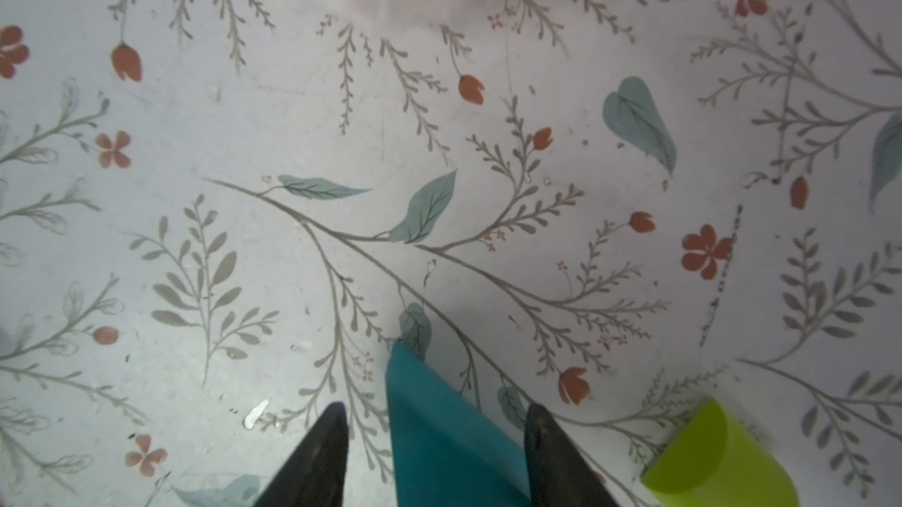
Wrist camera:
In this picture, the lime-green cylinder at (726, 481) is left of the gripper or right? right
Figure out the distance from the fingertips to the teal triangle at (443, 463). approx. 0.8 centimetres
